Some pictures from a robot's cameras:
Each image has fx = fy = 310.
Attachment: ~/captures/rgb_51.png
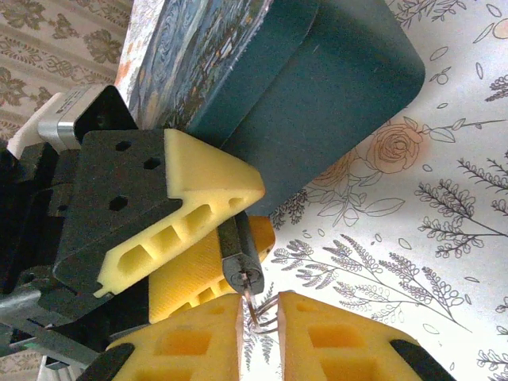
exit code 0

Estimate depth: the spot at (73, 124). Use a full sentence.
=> Seen from the camera, the spot at (73, 124) lies at a depth of 5.6 inches.
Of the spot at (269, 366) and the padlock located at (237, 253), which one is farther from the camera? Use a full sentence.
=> Measured from the camera, the farther of the padlock located at (237, 253) and the spot at (269, 366) is the spot at (269, 366).
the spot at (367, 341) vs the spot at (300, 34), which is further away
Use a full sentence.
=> Depth comparison of the spot at (367, 341) and the spot at (300, 34): the farther is the spot at (300, 34).
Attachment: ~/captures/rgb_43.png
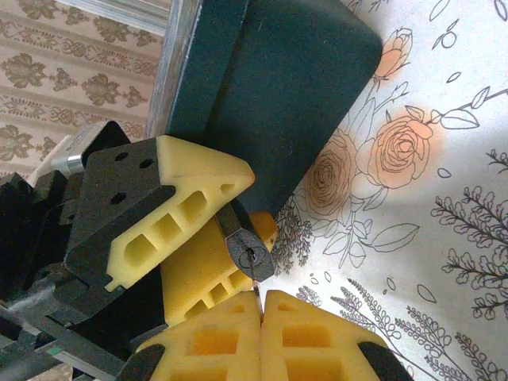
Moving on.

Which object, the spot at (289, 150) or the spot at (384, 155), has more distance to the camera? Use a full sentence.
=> Depth comparison of the spot at (289, 150) and the spot at (384, 155): the farther is the spot at (289, 150).
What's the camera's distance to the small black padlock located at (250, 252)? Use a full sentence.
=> The small black padlock located at (250, 252) has a depth from the camera of 4.4 inches.
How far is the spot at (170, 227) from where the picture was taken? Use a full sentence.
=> The range from the camera to the spot at (170, 227) is 4.4 inches.
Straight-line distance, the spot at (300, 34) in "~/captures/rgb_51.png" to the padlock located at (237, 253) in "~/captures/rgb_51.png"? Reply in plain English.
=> Straight-line distance, the spot at (300, 34) in "~/captures/rgb_51.png" to the padlock located at (237, 253) in "~/captures/rgb_51.png": 2.7 inches.
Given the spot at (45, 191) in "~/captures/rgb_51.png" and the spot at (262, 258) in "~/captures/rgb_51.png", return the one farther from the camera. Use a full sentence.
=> Of the spot at (45, 191) in "~/captures/rgb_51.png" and the spot at (262, 258) in "~/captures/rgb_51.png", the more distant from the viewpoint is the spot at (262, 258) in "~/captures/rgb_51.png".
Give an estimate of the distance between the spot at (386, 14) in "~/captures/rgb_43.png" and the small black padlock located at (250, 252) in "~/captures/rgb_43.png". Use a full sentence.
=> The straight-line distance between the spot at (386, 14) in "~/captures/rgb_43.png" and the small black padlock located at (250, 252) in "~/captures/rgb_43.png" is 4.4 inches.
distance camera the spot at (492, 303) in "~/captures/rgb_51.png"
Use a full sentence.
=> From the lens, the spot at (492, 303) in "~/captures/rgb_51.png" is about 4.6 inches away.
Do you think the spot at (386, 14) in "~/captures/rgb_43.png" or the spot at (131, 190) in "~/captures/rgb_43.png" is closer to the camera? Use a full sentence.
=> Comparing how far the spot at (386, 14) in "~/captures/rgb_43.png" and the spot at (131, 190) in "~/captures/rgb_43.png" are from the camera, the nearer is the spot at (131, 190) in "~/captures/rgb_43.png".
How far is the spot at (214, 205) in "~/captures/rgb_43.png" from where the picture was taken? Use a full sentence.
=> The distance between the lens and the spot at (214, 205) in "~/captures/rgb_43.png" is 4.5 inches.
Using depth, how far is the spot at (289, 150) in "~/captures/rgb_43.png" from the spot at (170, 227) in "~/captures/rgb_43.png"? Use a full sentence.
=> In the real scene, the spot at (289, 150) in "~/captures/rgb_43.png" and the spot at (170, 227) in "~/captures/rgb_43.png" are separated by 2.7 inches, point to point.
